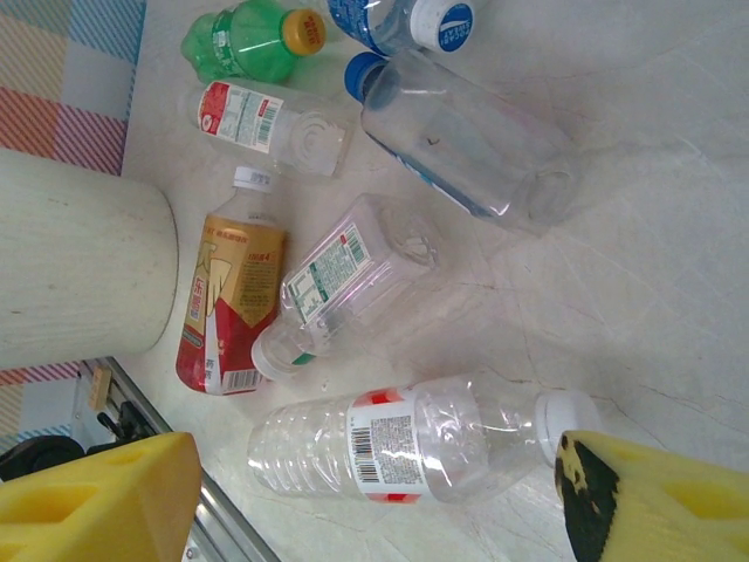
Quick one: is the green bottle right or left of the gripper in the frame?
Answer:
left
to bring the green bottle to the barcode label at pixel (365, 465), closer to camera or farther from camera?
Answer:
closer
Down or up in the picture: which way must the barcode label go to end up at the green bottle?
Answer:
up
